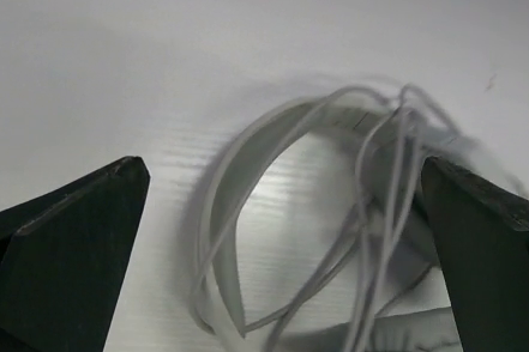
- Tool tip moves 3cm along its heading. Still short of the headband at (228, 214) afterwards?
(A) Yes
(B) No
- A
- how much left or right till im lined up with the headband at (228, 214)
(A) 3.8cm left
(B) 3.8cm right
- A
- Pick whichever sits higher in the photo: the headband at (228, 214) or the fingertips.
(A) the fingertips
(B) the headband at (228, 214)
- A
